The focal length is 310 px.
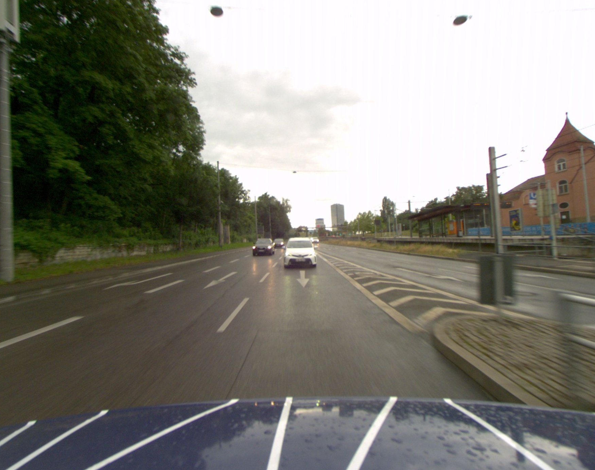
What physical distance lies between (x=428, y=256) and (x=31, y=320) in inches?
858

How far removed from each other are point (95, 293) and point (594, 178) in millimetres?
63259

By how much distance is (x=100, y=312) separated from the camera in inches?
292

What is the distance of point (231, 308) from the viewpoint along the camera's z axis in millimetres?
7540

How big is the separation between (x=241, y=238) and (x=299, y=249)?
148 ft

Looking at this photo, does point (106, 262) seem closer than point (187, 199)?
Yes

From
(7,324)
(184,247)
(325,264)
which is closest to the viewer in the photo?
(7,324)

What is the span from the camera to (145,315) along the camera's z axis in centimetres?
702

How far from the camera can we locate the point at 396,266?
1648 centimetres

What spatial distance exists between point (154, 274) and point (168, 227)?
22.8 meters

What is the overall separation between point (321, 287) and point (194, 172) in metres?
23.7

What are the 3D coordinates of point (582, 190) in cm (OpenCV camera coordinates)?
(4325, -671, 4825)

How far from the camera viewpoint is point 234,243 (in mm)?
54190

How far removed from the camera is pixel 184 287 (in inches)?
433

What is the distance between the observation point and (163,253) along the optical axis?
2703 cm

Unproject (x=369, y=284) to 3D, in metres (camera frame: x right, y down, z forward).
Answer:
(2.49, 1.73, 10.81)

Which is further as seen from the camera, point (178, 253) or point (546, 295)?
point (178, 253)

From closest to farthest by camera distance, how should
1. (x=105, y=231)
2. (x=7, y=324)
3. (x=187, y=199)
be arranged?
(x=7, y=324)
(x=105, y=231)
(x=187, y=199)

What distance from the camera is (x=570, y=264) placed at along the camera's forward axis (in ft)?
45.6

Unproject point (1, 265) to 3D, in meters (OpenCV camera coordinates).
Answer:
(-10.79, 1.11, 10.91)

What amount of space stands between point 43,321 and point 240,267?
38.7 ft

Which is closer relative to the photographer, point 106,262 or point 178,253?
point 106,262

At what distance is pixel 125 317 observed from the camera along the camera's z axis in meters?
6.83
